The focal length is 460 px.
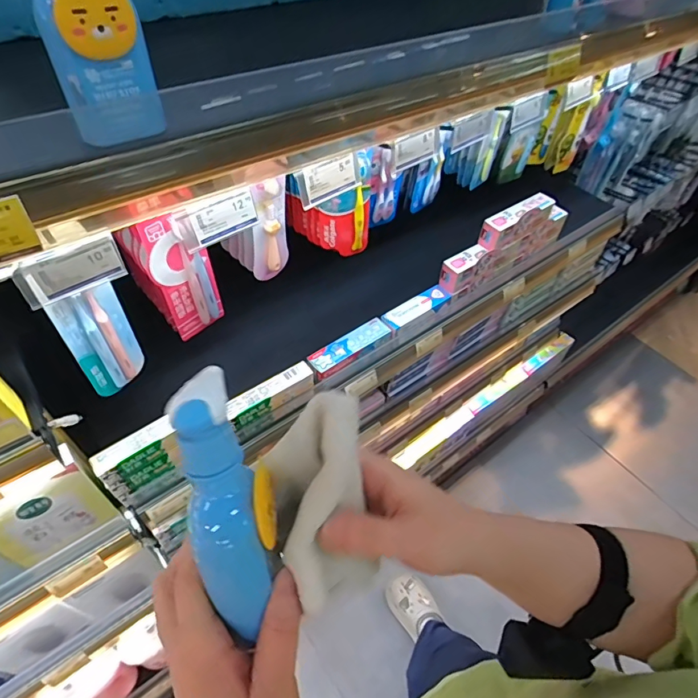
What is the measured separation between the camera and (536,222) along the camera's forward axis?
0.886 meters

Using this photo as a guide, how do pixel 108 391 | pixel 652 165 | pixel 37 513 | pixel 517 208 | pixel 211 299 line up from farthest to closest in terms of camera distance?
pixel 652 165 > pixel 517 208 > pixel 211 299 > pixel 108 391 > pixel 37 513

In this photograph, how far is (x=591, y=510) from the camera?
68.84 inches

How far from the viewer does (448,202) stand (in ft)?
3.126

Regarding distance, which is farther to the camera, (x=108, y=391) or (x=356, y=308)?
(x=356, y=308)

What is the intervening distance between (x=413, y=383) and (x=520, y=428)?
1091mm

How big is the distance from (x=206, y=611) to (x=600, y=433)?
6.928 ft

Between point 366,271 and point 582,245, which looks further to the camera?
point 582,245

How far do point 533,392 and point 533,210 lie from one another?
990 millimetres

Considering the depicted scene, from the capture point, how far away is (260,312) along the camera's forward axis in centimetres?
86.9

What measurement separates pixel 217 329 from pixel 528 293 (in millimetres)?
713

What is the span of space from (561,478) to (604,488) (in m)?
0.169

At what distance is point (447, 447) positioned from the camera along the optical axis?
54.93 inches

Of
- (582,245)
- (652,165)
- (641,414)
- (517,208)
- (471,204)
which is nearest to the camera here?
(517,208)

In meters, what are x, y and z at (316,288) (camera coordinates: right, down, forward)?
(-0.064, -0.118, 0.894)

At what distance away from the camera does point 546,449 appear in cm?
186.2

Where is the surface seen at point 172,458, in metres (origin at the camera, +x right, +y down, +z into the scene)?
(-0.237, 0.147, 0.614)

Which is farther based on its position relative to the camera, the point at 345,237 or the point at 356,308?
the point at 356,308

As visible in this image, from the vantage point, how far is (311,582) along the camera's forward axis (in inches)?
9.58

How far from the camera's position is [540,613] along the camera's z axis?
12.69 inches

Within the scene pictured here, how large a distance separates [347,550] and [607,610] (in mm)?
193

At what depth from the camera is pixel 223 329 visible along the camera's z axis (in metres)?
0.845

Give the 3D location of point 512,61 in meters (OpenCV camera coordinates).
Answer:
(0.224, -0.395, 0.626)
